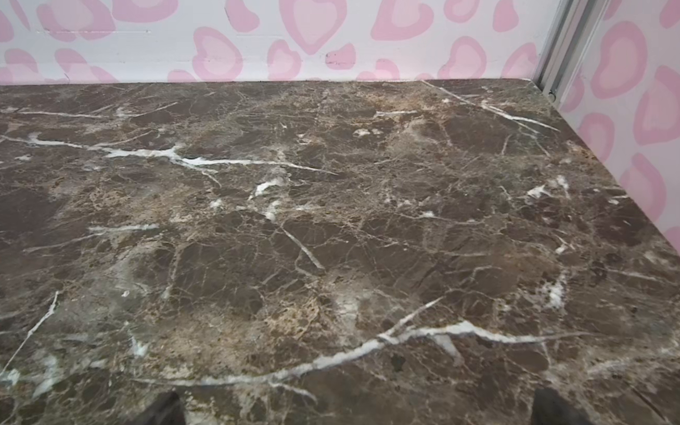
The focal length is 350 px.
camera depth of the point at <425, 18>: 15.7 inches
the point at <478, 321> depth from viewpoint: 8.0 inches
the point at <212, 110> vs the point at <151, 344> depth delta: 6.3 inches
